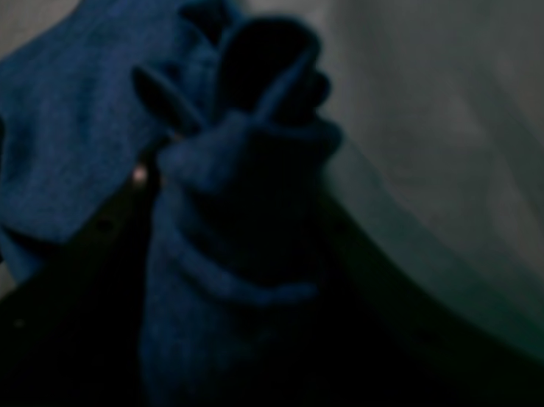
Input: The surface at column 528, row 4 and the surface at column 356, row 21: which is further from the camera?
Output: The surface at column 356, row 21 is further.
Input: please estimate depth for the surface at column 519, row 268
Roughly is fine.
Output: Estimated at 109 millimetres.
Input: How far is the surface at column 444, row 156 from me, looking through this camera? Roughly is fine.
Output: I'd say 121 millimetres.
